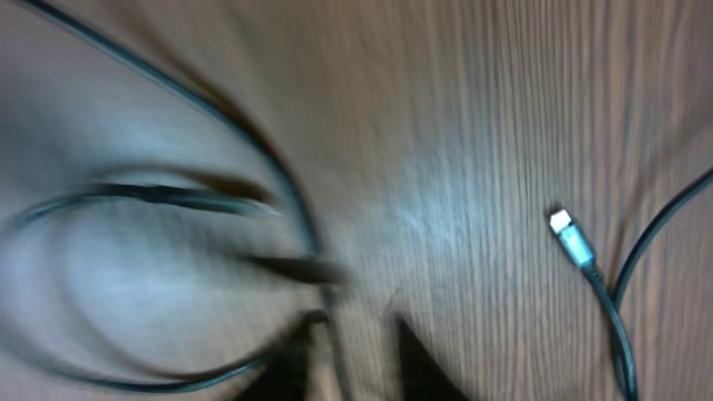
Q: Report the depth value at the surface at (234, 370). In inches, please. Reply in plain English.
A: Around 7.4 inches.
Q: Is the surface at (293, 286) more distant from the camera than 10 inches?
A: No.
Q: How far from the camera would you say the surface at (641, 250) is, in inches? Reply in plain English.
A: I'd say 6.8 inches.
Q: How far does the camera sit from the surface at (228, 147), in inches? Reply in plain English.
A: It's roughly 6.0 inches from the lens.
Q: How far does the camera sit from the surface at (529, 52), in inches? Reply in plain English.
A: That's 5.7 inches.
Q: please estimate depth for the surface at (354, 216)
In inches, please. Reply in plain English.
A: Its depth is about 6.4 inches.
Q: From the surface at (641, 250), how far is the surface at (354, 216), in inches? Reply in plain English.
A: Somewhere around 5.5 inches.
